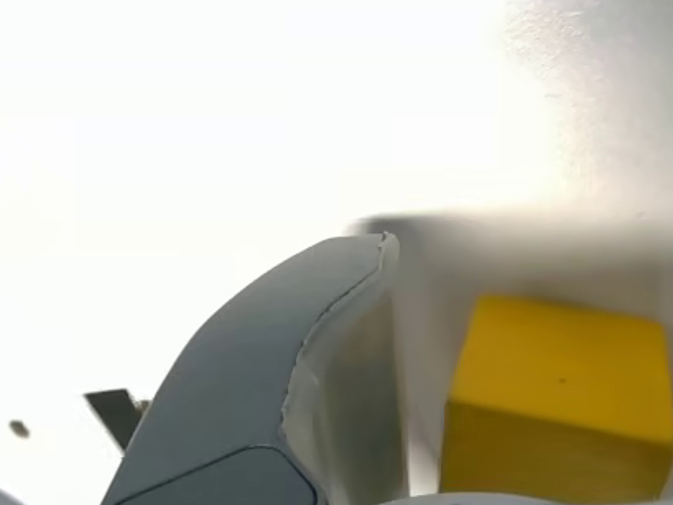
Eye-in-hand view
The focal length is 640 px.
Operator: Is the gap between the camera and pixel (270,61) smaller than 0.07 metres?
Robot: No
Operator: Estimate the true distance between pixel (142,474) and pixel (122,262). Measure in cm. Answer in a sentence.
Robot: As the crow flies, pixel (142,474) to pixel (122,262) is 11.4 centimetres.
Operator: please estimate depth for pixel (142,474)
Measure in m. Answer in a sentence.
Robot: Pixel (142,474) lies at roughly 0.074 metres from the camera.
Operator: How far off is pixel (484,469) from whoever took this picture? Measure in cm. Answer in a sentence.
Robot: The z-distance from the camera to pixel (484,469) is 11.7 centimetres.
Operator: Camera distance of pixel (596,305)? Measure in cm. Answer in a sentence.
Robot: Pixel (596,305) sits 13.8 centimetres from the camera.
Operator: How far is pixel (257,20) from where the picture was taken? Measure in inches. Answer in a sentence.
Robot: The depth of pixel (257,20) is 5.4 inches.
